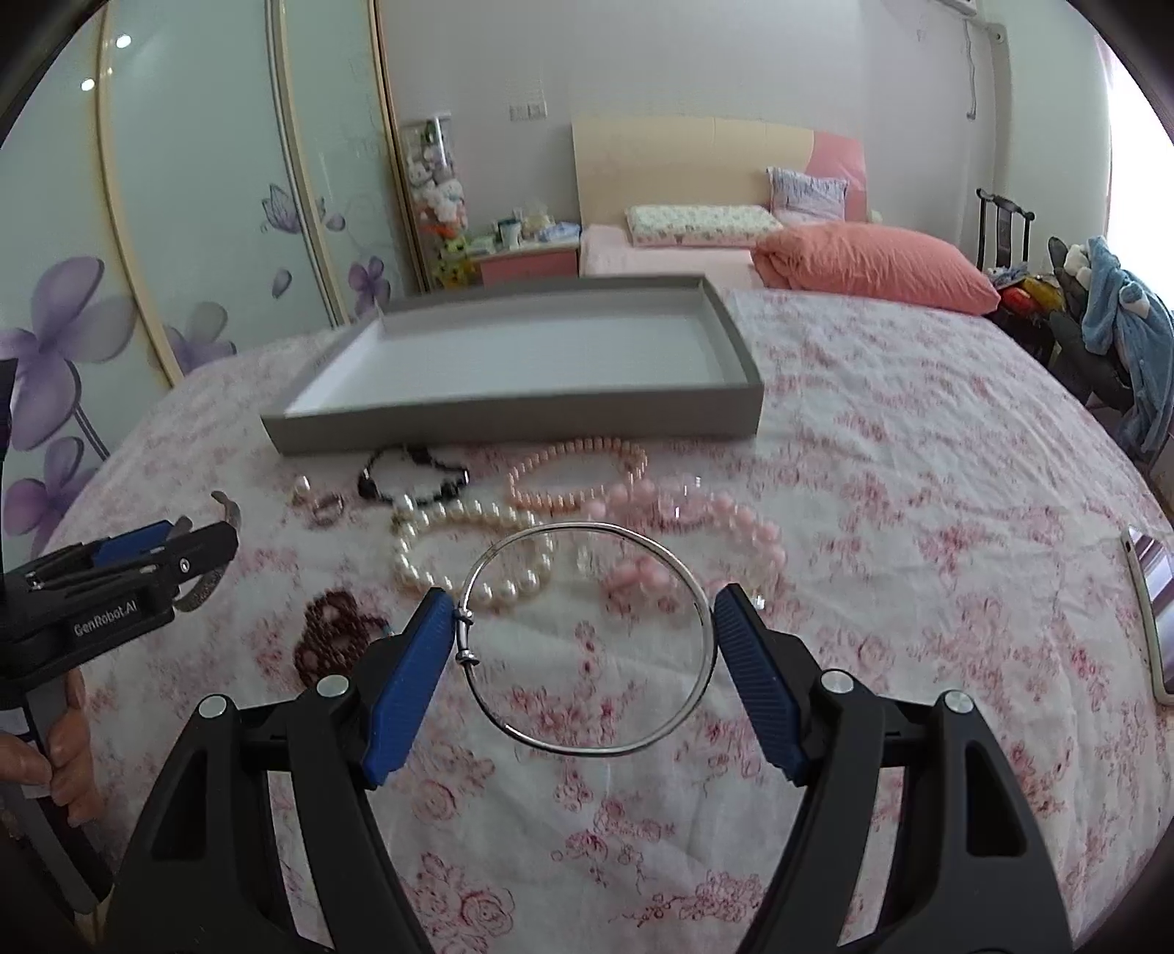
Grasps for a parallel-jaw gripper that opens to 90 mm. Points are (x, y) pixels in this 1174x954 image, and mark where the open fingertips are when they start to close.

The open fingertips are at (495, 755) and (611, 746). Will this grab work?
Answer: No

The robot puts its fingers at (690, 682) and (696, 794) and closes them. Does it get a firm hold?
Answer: No

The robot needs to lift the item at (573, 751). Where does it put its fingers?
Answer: [[569, 808], [583, 695]]

